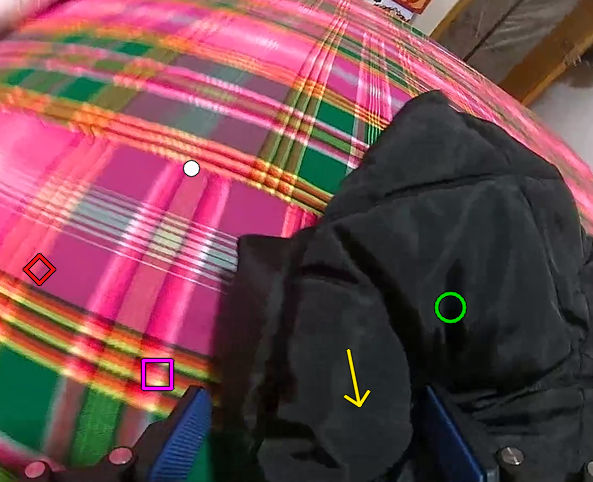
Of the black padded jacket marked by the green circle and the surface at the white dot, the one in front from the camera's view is the black padded jacket marked by the green circle.
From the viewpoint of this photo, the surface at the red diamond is 11.6 centimetres away.
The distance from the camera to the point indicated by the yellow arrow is 8.4 centimetres.
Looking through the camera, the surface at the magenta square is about 11.5 centimetres away.
